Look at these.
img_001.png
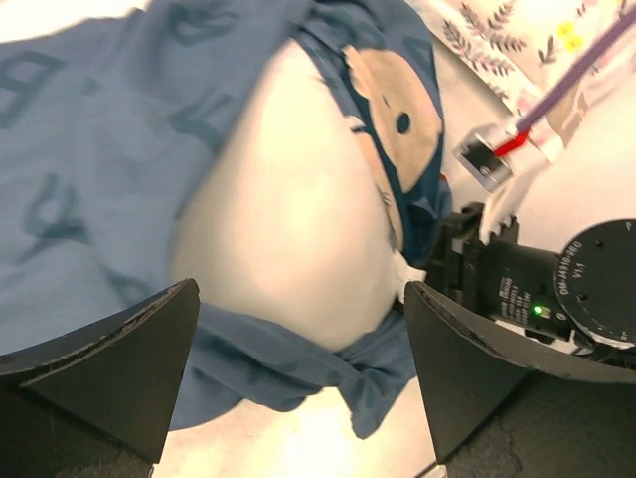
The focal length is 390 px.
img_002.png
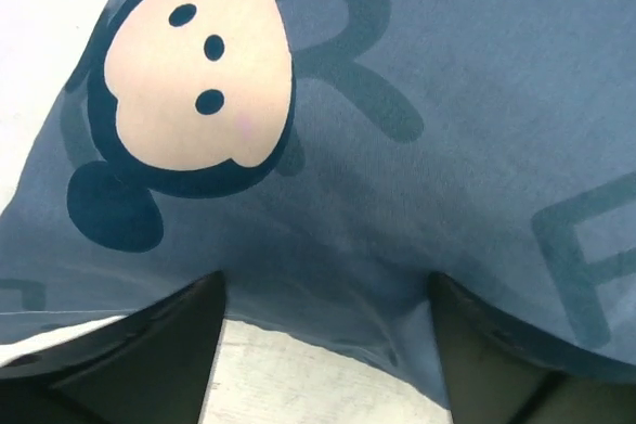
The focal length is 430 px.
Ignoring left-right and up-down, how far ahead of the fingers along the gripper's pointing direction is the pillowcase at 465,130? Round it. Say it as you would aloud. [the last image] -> three centimetres
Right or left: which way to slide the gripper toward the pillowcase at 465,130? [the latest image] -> right
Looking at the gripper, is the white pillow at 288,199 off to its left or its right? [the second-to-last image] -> left
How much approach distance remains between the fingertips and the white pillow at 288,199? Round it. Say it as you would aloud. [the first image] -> eleven centimetres
